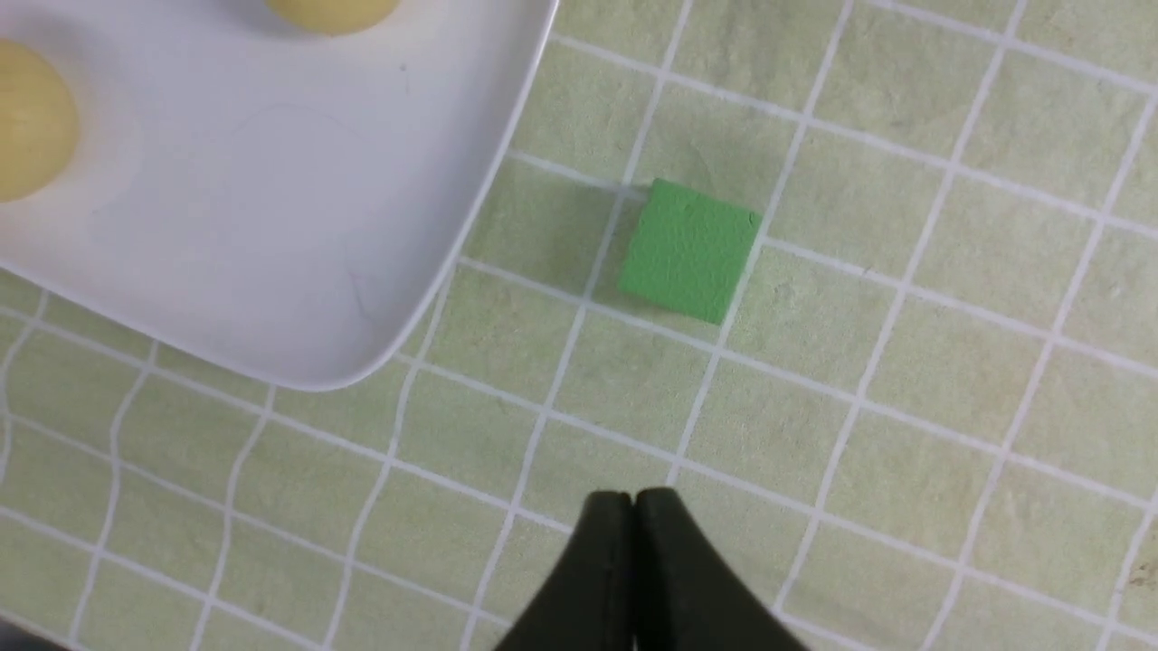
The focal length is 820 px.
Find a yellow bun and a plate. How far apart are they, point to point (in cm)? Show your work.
Yellow bun: at (38, 107), depth ≈ 27.6 cm
Plate: at (247, 224), depth ≈ 29.7 cm
Gap across the image ≈ 7.2 cm
Depth gap = 29.7 - 27.6 = 2.1 cm
Total distance = √(gap across the image² + depth gap²) = √(7.2² + 2.1²) = 7.5 cm
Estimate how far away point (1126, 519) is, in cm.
27.0
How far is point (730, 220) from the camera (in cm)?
24.5
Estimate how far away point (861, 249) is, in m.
0.276
